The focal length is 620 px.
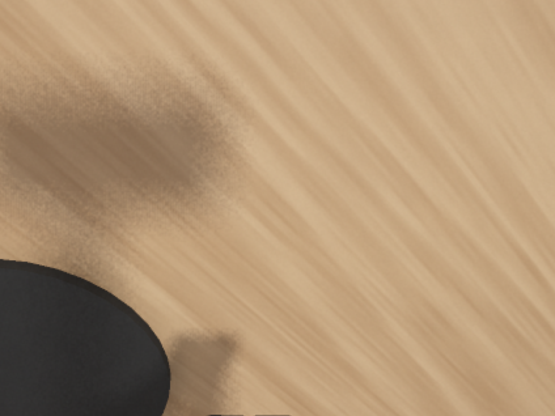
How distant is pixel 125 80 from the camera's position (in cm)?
15.3

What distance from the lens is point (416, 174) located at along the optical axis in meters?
0.17

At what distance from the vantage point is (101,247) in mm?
183

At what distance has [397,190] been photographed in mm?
173

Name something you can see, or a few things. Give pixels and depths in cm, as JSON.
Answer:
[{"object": "coaster", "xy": [22, 360], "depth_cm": 20.5}]

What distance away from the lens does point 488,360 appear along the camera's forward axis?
0.699ft

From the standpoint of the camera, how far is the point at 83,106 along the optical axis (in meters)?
0.16

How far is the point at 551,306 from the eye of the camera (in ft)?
0.65

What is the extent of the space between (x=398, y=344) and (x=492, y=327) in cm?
3.1

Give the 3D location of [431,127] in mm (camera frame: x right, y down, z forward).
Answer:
(40, -21, 162)

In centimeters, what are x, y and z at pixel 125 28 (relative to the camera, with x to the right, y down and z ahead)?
(-3.6, -4.2, 14.6)

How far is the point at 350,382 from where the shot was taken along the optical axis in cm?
21.9
